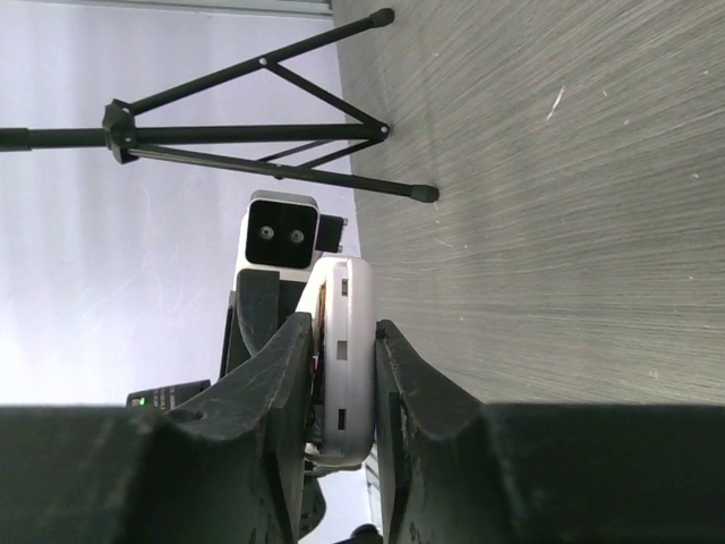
Seen from the camera, pixel (415,132) lies at a depth of 53.6 cm.
Between pixel (638,192) and pixel (114,239), the nearer to the camera turns out to be pixel (638,192).
The depth of pixel (264,449) is 5.8 cm.
Between pixel (478,280) and pixel (383,32), the one that comes first in depth is pixel (478,280).
